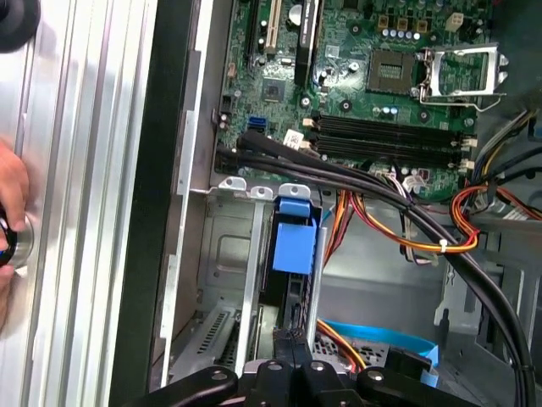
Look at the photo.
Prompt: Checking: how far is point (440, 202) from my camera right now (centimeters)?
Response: 31.8 cm

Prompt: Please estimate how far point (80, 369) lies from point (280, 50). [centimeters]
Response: 38.5 cm

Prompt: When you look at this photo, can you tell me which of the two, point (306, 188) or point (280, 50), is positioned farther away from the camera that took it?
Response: point (280, 50)

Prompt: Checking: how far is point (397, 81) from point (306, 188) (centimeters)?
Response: 20.3 cm

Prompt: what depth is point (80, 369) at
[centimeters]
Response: 34.9 cm

